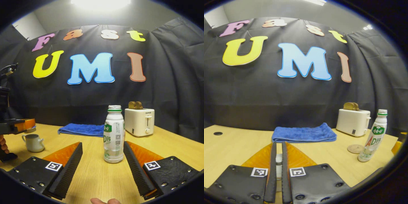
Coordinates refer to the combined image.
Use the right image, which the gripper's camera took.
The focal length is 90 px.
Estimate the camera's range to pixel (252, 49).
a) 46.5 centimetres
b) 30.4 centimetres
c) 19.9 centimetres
a) 46.5 centimetres
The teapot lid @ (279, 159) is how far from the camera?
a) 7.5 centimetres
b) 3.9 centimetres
a) 7.5 centimetres
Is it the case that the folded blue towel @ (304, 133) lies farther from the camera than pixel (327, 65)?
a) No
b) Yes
a) No
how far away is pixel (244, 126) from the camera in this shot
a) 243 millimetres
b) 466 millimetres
b) 466 millimetres
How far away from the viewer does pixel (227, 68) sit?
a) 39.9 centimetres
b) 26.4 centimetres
a) 39.9 centimetres
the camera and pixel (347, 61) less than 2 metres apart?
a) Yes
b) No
a) Yes
